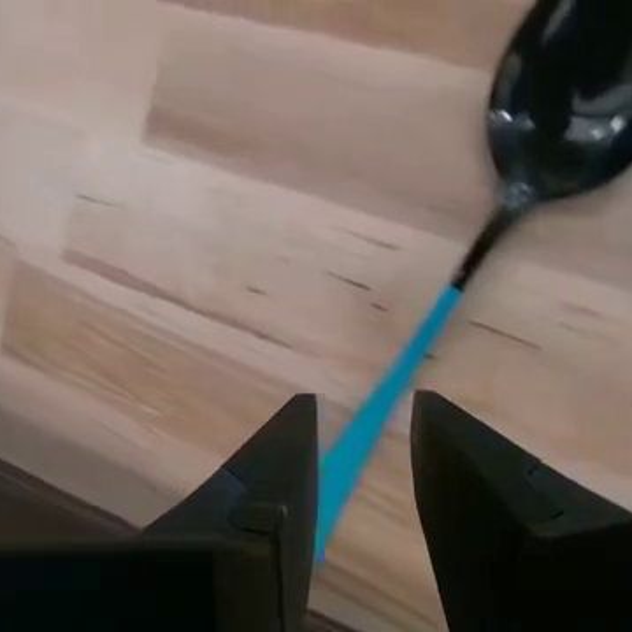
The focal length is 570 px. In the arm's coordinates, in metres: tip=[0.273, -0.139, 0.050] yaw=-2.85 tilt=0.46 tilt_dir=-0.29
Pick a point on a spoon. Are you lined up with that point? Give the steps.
Spoon: at (606, 58)
Where the gripper would land: (422, 361)
Error right in the image: about 0.042 m
Error up in the image: about 0.073 m
Image right, in the arm's axes = (cos(yaw), sin(yaw)) = (cos(-2.85), sin(-2.85)) = (-0.958, -0.287)
Image up, in the arm's axes = (-sin(yaw), cos(yaw)) = (0.287, -0.958)
Move = error right * image right + error up * image up = 0.042 * (-0.958, -0.287) + 0.073 * (0.287, -0.958) = (-0.019, -0.082) m
New position = tip + move = (0.273, -0.139) + (-0.019, -0.082) = (0.254, -0.221) m
Distance to move = sqrt((-0.019)^2 + (-0.082)^2) = 0.084 m
Lined up (within 0.02 m)? 0.084 >= 0.02, so no
